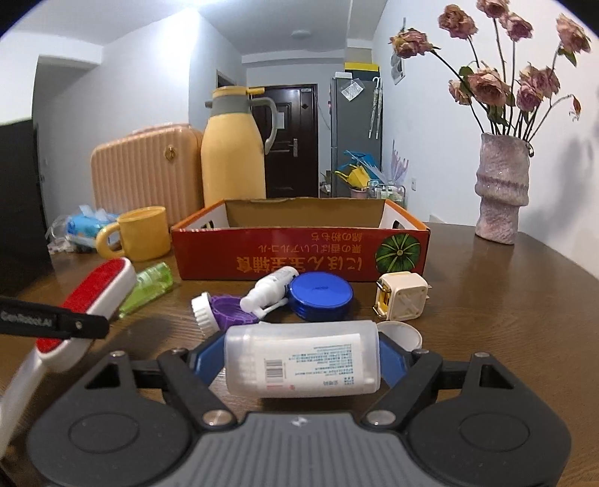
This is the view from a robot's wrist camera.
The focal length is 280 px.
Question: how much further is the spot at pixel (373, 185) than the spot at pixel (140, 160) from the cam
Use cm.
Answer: 173.2 centimeters.

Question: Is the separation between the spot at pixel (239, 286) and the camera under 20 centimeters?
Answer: No.

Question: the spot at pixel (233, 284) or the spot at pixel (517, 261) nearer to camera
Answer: The spot at pixel (233, 284).

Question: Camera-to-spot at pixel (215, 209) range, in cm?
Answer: 49.0 centimeters.

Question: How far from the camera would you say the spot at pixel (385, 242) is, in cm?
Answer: 32.2 centimeters.

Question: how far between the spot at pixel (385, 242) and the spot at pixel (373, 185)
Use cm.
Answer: 210.9 centimeters.

